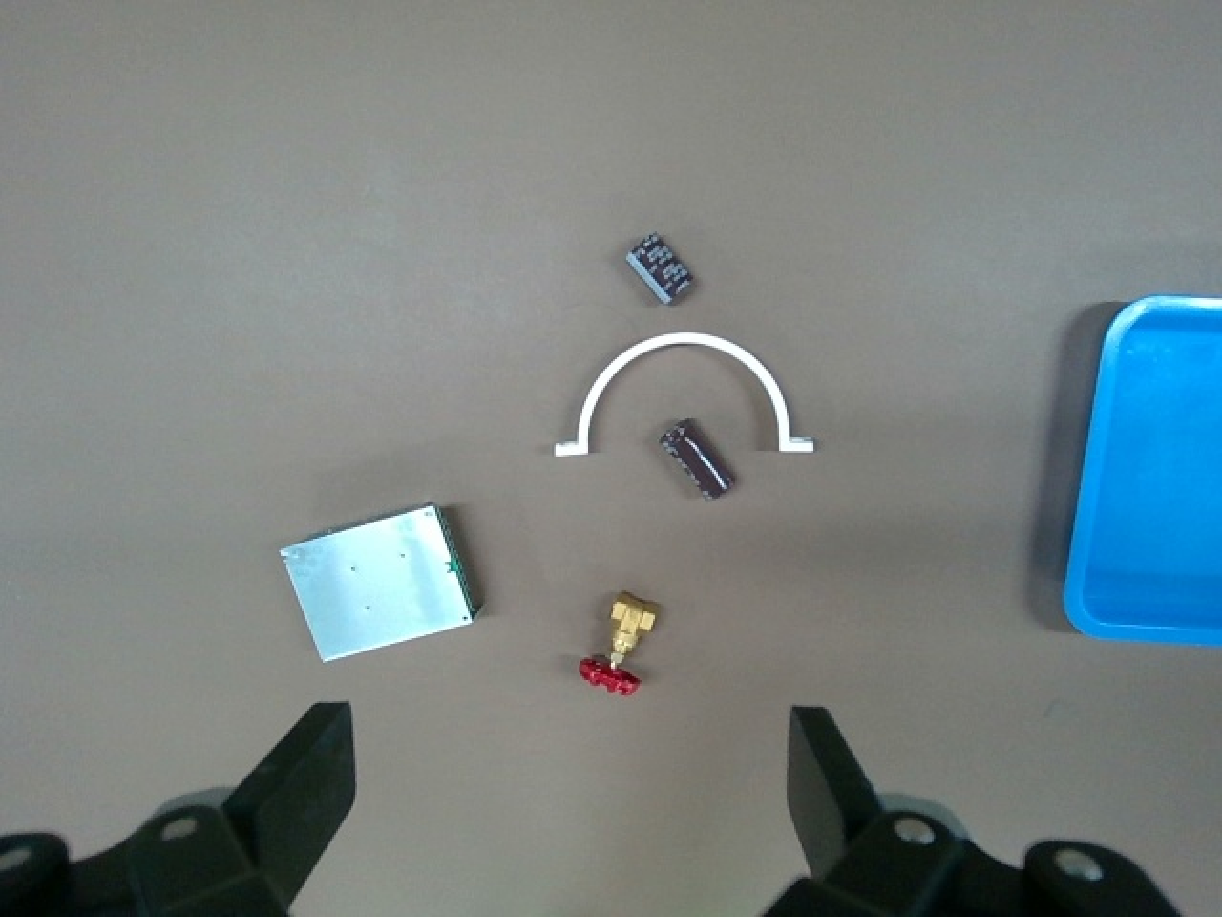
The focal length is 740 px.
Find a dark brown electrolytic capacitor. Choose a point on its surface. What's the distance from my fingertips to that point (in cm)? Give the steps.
Where the fingertips would meet: pixel (570, 746), depth ≈ 16.4 cm
Dark brown electrolytic capacitor: pixel (684, 440), depth ≈ 56.5 cm
Forward = object depth − fingertip depth = 56.5 − 16.4 = 40.1 cm
Right of the fingertips ≈ 6.2 cm
Down from the fingertips ≈ -8.2 cm
Distance = √(forward² + right² + down²) = √(40.1² + 6.2² + (-8.2)²) = 41.4 cm
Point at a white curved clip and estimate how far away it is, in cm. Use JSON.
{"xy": [684, 339], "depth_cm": 55.6}
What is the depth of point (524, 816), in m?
0.65
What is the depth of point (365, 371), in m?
0.59
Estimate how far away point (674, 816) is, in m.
0.64
